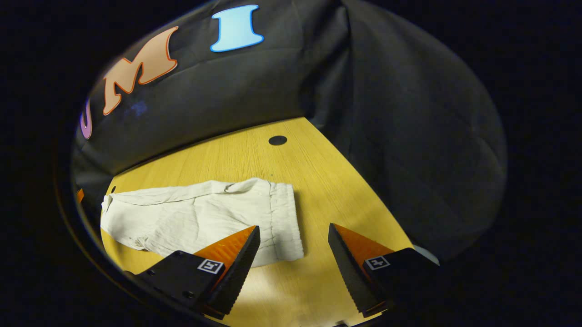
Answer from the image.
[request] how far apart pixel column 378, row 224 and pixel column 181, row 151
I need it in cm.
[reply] Around 63.0 centimeters
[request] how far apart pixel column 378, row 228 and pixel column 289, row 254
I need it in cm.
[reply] Around 14.7 centimeters
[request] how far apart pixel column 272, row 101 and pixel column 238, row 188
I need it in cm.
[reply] Around 36.4 centimeters
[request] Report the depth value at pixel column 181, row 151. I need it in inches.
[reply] Around 16.9 inches
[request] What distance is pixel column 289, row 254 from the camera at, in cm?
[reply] Around 16.5 centimeters
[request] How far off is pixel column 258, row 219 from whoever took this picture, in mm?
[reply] Around 209 millimeters
